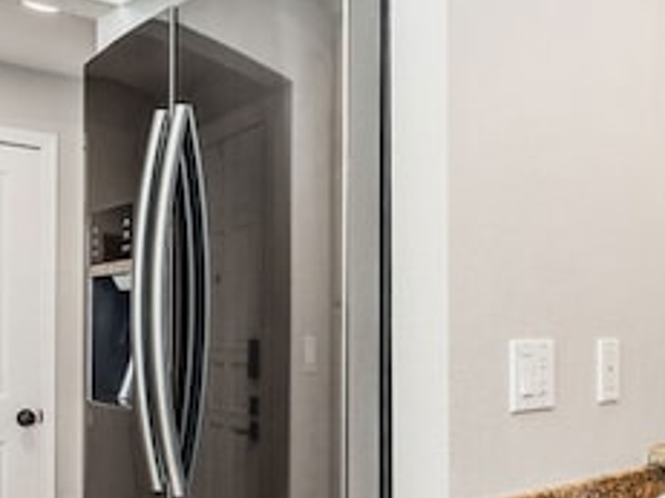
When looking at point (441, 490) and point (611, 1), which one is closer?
point (441, 490)

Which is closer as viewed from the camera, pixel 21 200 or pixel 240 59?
pixel 240 59

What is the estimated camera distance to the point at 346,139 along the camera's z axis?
138 cm

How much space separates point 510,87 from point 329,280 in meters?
0.44

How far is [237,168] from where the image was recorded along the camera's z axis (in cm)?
154

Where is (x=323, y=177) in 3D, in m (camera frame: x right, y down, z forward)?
(-0.01, -0.11, 1.40)

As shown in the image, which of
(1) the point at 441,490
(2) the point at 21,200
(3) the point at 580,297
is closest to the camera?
(1) the point at 441,490

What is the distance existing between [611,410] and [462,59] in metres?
0.71

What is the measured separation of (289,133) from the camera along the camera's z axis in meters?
1.45

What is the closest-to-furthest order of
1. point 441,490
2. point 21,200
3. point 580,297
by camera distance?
point 441,490 → point 580,297 → point 21,200

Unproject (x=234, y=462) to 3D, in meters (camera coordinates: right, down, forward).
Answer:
(-0.17, 0.37, 1.50)

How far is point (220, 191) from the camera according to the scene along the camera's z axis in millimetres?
1573

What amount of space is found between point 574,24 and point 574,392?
65cm

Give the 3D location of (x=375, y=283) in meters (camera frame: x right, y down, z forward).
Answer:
(0.07, 0.06, 1.41)

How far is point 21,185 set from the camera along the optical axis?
3616mm

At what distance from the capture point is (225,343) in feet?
5.01

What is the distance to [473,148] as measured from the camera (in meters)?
1.40

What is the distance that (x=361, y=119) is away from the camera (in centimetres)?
141

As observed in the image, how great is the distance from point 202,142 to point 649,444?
1029mm

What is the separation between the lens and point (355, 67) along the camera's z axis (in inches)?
55.2

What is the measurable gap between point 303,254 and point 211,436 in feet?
1.27

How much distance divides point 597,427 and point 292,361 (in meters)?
0.59

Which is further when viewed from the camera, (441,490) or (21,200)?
(21,200)
